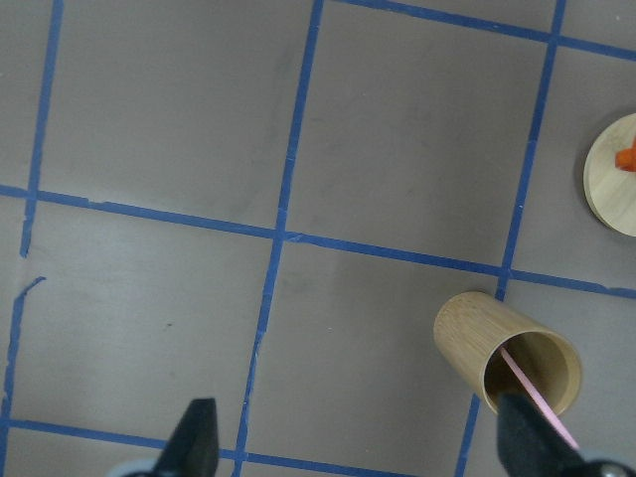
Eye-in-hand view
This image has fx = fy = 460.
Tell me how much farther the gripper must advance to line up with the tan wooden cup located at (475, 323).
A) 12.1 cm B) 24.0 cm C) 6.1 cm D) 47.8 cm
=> B
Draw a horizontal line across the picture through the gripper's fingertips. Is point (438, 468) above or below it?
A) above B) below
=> B
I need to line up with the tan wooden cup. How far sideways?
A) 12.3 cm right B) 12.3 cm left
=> A
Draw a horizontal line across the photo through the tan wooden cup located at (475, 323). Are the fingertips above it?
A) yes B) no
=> B
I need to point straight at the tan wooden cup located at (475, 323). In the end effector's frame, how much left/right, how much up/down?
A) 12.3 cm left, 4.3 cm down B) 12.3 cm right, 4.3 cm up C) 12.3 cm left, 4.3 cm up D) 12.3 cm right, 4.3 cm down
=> D
